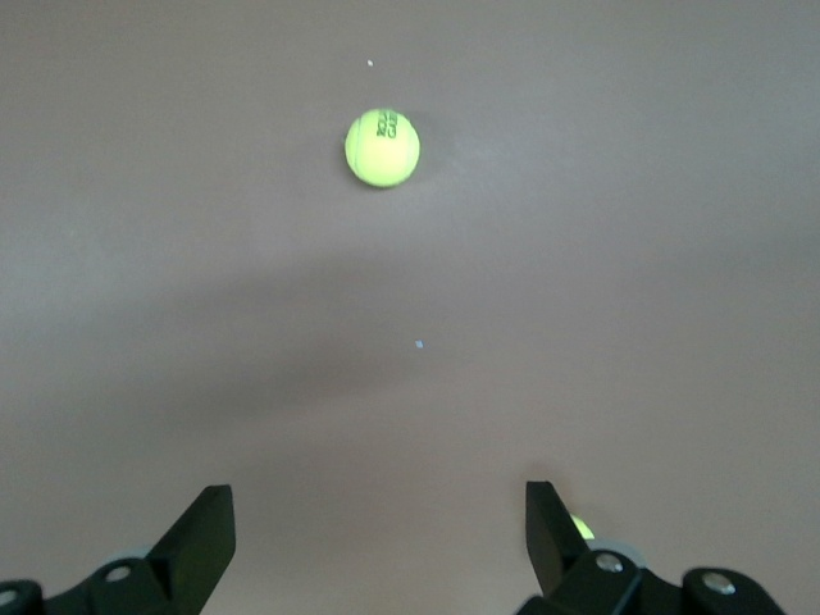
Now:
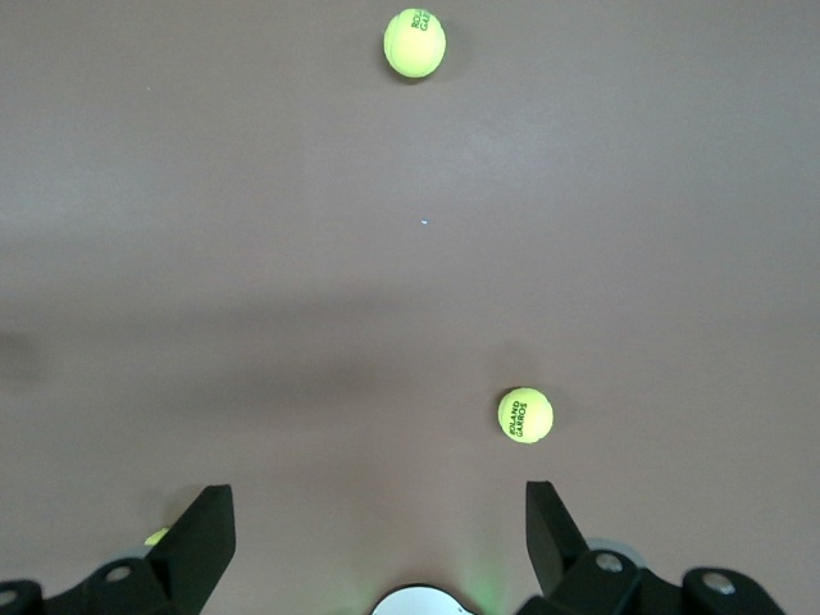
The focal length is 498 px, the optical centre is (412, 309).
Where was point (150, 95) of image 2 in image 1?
[73, 241]
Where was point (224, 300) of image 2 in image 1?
[195, 462]
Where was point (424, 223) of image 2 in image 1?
[418, 346]
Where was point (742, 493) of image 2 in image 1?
out of view
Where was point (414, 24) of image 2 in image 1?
[380, 132]
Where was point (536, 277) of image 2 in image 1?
[555, 388]
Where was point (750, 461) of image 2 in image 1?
out of view
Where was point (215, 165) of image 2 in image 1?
[163, 312]
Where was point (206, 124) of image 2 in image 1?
[146, 266]
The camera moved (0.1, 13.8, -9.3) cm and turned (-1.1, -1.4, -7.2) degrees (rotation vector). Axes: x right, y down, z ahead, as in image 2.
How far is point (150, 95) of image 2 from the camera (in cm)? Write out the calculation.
In image 1: (73, 241)
Lens distortion: small
Corrected for the turn = (73, 241) rotated by (1.1, 1.4, 7.2) degrees = (101, 192)
Disparity in y = 192 - 95 = 97 px
Pixels from centre = 192 - 309 = -117 px
Depth = (focal length * move down - pixels from centre * move ahead) / disparity = (498 * 13.8 - (-117) * (-9.3)) / 97 = (6872.4 - 1088.1) / 97 = 5784.3 / 97 = 59.6 cm
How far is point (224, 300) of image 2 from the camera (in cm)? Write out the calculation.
In image 1: (195, 462)
Lens distortion: small
Corrected for the turn = (195, 462) rotated by (1.1, 1.4, 7.2) degrees = (194, 423)
Disparity in y = 423 - 300 = 123 px
Pixels from centre = 423 - 309 = 114 px
Depth = (focal length * move down - pixels from centre * move ahead) / disparity = (498 * 13.8 - 114 * (-9.3)) / 123 = (6872.4 - (-1060.2)) / 123 = 7932.6 / 123 = 64.5 cm
